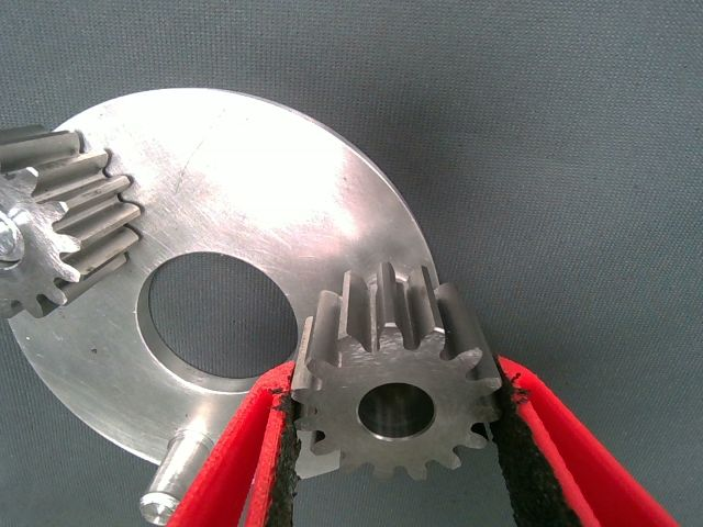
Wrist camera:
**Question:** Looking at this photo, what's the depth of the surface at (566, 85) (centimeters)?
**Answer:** 10.4 cm

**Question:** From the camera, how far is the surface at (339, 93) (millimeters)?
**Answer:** 107 mm

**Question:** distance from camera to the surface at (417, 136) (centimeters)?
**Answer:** 11.0 cm

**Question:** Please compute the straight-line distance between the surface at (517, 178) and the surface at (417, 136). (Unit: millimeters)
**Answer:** 29 mm

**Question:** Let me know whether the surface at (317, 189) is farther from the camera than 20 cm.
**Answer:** no

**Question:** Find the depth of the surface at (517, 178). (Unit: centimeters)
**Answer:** 11.3 cm

